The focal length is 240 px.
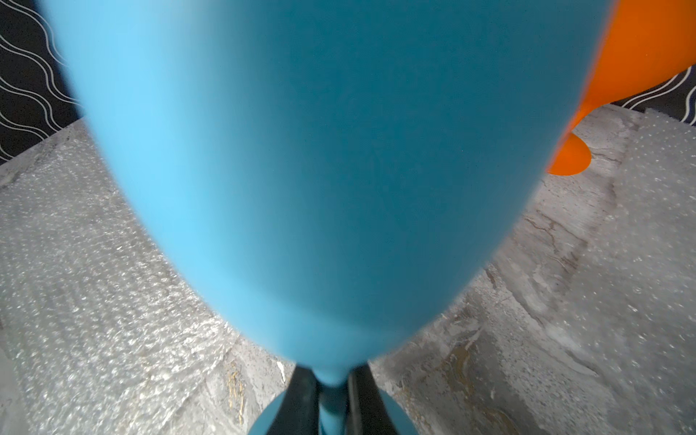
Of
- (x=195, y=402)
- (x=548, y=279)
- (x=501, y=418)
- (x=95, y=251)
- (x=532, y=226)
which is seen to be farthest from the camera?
(x=95, y=251)

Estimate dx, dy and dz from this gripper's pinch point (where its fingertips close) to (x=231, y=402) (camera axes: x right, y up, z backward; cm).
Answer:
(-8.5, -8.5, -9.4)

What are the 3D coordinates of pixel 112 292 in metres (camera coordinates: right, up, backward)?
(-0.228, -0.073, -0.244)

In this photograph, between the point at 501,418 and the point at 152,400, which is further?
the point at 152,400

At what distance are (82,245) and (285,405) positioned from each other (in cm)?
35.1

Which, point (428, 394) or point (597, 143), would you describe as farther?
point (597, 143)

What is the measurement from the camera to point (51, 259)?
0.27 meters

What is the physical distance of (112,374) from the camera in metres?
0.21

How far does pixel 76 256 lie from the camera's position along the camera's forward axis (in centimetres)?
27.0

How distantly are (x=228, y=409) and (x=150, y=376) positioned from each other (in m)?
0.07

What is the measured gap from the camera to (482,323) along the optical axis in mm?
202

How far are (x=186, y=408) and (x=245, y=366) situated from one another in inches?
1.95

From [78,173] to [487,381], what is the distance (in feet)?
1.74

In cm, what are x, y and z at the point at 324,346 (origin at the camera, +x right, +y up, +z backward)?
(-0.4, -2.9, -5.8)

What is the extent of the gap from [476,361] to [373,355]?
174 mm

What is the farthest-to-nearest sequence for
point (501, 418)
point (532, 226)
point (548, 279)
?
point (532, 226)
point (548, 279)
point (501, 418)

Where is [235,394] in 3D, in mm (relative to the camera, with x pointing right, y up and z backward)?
(-83, -132, -192)

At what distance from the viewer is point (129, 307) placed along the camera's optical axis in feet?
0.77

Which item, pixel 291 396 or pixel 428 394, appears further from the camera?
pixel 428 394

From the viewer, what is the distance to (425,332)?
20.2cm

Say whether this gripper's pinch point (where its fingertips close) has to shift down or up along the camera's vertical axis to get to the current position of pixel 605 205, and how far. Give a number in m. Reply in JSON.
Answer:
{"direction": "up", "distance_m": 0.059}

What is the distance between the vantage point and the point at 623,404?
169 millimetres

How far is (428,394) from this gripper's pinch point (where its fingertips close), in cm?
13.1

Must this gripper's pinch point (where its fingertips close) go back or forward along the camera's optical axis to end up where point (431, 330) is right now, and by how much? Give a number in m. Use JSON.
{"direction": "forward", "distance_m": 0.108}

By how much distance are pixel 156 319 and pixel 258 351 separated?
10.5 centimetres

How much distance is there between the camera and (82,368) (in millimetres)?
211

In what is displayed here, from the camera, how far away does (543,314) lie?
20.2cm
